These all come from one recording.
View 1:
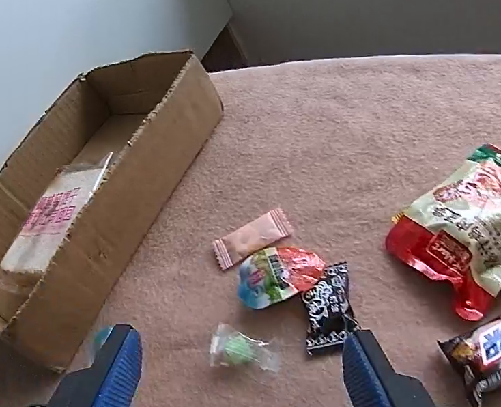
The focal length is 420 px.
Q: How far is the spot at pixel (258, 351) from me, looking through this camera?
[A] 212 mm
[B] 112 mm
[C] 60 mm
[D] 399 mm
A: A
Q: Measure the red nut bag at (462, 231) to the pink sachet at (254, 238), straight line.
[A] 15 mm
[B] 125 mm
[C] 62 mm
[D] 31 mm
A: B
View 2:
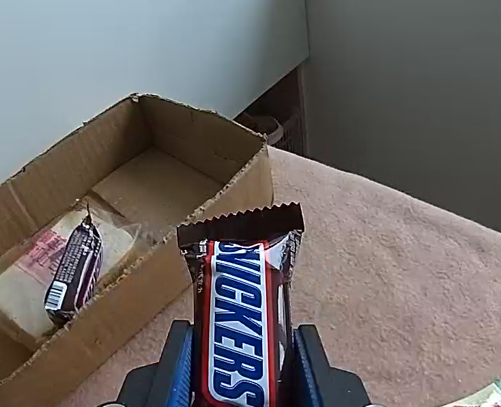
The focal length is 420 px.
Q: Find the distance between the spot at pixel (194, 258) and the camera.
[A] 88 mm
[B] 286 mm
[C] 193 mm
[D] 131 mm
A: D
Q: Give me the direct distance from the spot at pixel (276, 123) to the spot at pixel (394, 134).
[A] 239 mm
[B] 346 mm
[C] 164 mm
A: A
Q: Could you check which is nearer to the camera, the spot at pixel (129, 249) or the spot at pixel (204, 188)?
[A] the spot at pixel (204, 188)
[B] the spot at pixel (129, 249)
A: B
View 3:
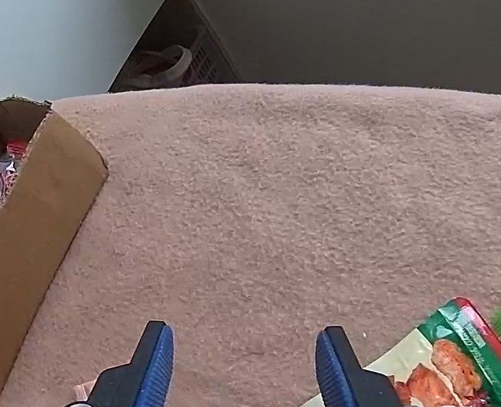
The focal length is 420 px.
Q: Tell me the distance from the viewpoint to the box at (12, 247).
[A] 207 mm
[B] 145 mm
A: A
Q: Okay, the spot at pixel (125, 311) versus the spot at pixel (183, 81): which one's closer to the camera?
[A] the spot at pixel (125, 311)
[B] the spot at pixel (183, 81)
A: A
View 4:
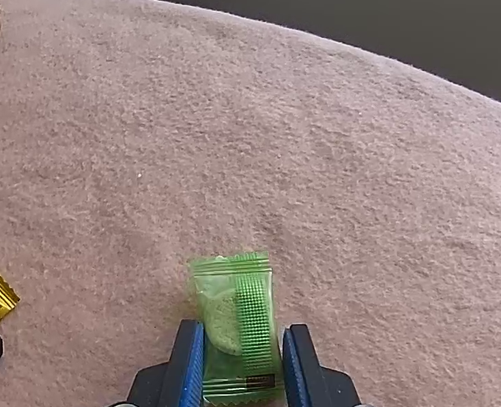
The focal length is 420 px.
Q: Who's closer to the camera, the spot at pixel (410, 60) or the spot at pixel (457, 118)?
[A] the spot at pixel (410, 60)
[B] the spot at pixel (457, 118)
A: B
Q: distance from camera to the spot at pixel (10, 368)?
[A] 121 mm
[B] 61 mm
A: A
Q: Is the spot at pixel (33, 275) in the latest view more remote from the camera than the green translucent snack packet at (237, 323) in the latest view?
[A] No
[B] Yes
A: B
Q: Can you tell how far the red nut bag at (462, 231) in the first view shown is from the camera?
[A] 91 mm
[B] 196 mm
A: B
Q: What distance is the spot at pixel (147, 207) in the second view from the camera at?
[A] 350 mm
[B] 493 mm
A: A
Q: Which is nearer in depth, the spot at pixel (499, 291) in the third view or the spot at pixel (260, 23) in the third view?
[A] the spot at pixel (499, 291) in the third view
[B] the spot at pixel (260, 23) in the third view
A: A
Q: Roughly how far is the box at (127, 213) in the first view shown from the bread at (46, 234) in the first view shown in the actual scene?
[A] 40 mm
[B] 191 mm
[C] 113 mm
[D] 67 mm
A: D
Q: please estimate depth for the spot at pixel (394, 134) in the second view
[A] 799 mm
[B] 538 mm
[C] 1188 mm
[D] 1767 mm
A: A
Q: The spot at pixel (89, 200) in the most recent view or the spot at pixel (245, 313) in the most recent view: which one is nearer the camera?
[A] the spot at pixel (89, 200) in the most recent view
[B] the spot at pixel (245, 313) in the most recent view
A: B
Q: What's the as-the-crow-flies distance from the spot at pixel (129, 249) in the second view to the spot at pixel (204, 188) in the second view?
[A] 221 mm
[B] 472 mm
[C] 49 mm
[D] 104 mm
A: D
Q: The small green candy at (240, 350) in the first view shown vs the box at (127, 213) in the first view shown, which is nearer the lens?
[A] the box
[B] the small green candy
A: B
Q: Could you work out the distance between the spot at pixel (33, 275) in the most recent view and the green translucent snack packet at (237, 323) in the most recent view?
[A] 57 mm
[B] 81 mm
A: B
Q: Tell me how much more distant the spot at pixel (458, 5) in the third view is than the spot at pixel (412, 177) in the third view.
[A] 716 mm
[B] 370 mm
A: B
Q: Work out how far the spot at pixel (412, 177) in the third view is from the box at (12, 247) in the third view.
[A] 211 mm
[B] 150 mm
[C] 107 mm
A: A
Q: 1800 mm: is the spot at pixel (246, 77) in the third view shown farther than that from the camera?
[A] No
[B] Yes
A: A
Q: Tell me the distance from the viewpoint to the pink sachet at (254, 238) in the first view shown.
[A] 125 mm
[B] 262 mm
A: B
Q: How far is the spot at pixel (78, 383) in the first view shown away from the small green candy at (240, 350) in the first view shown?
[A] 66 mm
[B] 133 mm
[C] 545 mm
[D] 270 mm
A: B
